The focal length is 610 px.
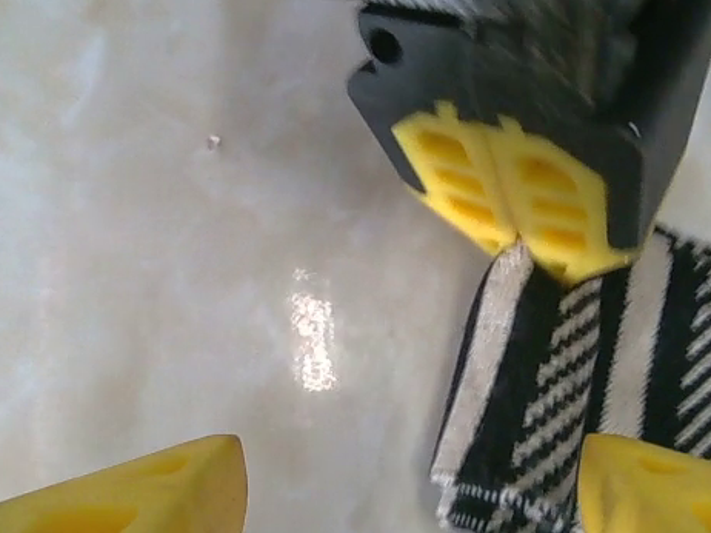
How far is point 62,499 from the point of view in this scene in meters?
0.072

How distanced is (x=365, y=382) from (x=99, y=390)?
2.41 inches

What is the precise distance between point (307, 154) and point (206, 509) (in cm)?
10.7

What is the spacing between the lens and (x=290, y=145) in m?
0.164

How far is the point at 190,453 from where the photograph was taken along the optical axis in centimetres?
8.4

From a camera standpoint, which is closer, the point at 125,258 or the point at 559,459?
the point at 559,459

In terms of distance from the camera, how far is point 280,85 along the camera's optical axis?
16.9 centimetres

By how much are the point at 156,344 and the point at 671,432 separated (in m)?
0.126

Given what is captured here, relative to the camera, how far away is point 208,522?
75 mm

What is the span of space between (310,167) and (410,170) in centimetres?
5.0

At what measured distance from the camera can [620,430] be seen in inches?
5.56

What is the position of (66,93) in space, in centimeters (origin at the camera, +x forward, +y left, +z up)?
(16.3, 7.5, 4.6)

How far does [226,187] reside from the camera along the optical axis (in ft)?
0.524

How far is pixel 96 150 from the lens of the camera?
159 mm

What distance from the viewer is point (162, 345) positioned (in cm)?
14.8

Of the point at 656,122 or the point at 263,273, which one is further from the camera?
the point at 263,273

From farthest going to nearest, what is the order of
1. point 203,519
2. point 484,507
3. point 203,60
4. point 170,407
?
point 203,60, point 170,407, point 484,507, point 203,519

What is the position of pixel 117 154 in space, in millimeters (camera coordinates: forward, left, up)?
(160, 61, 29)

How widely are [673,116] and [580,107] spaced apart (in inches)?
0.78

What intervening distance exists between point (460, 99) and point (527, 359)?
6.1 centimetres

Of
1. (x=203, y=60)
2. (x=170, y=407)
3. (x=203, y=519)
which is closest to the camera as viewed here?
(x=203, y=519)

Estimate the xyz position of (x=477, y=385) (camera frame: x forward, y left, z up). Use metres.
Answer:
(0.127, -0.026, -0.025)

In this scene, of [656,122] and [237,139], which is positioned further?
[237,139]
